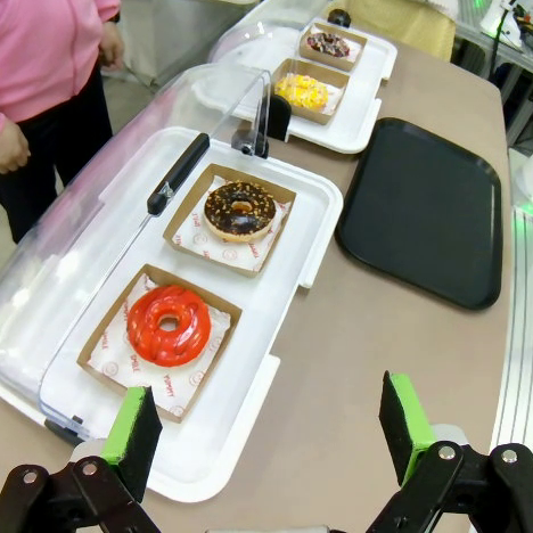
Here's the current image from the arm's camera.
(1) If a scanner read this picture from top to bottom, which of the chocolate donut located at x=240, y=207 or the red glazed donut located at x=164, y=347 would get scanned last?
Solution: the red glazed donut
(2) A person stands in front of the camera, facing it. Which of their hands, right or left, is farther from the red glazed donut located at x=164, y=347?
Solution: left
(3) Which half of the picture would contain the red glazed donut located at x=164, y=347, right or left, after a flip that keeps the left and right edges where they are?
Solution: left
